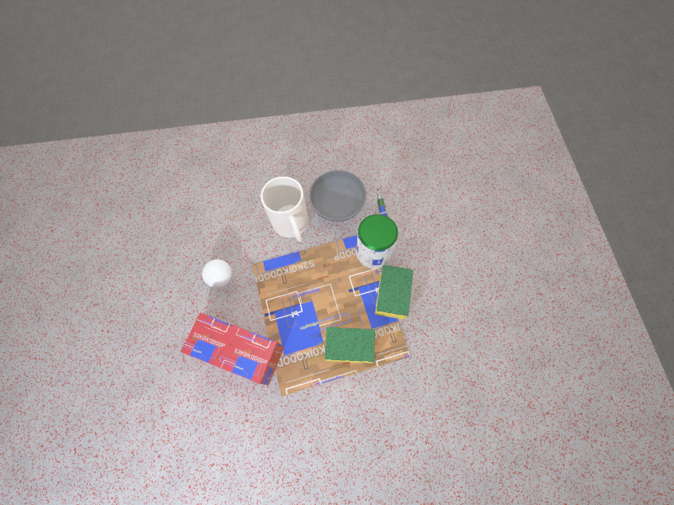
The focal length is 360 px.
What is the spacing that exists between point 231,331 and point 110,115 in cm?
190.6

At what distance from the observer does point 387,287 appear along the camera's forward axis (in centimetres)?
69.7

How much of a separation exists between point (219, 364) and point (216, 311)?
0.472 ft

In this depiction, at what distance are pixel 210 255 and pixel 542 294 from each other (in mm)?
692

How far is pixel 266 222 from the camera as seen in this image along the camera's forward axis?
801mm

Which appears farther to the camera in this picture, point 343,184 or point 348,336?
point 343,184

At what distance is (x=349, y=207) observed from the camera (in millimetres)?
806

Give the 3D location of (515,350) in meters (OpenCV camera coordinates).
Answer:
(0.339, 0.187, 0.690)

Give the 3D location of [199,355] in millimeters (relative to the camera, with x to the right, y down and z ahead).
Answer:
(-236, 177, 619)

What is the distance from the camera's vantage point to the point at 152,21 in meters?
2.230

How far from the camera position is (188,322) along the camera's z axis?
72.3 centimetres

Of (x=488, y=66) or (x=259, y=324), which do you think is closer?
(x=259, y=324)

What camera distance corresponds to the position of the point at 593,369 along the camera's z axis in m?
0.674

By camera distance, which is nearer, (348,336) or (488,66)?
(348,336)

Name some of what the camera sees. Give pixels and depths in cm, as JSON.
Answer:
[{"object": "can", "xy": [376, 241], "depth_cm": 65.6}, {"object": "mug", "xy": [286, 199], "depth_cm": 78.8}, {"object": "sponge", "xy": [350, 345], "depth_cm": 66.4}]

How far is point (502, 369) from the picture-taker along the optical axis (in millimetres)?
678

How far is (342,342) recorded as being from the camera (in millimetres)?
666

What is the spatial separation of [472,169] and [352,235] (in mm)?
324
